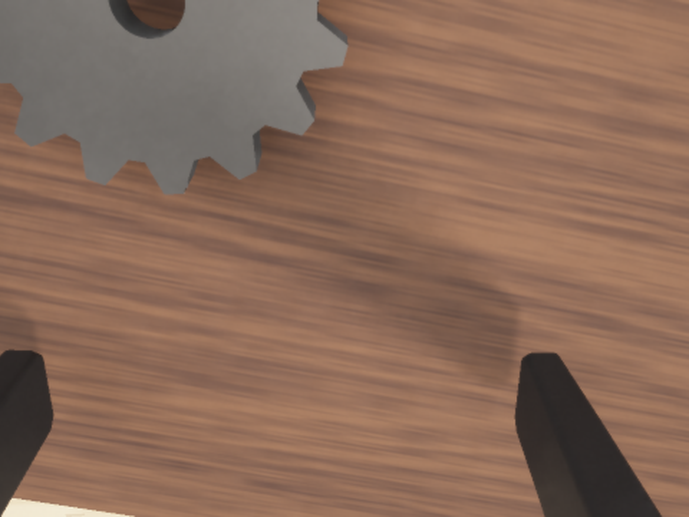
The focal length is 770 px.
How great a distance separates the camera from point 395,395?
141 millimetres

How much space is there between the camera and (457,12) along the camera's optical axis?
11.3 centimetres

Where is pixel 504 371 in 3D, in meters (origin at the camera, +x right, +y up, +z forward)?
(0.029, -0.020, 0.139)

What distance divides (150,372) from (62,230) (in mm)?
30

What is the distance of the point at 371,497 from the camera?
15.1cm

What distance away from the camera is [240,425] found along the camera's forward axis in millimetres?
143

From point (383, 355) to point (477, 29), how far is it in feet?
0.19

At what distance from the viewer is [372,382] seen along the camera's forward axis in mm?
140

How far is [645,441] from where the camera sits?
0.479ft

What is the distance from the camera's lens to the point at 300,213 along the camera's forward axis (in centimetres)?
12.6

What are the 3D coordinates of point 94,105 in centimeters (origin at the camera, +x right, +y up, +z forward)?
(-3.5, 2.2, 10.9)

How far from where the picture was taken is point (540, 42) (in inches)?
4.54

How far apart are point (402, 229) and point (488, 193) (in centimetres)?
1.5

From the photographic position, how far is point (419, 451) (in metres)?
0.15

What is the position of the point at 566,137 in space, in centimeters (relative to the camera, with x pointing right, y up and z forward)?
(3.5, 1.9, 12.1)

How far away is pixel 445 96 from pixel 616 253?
0.04m
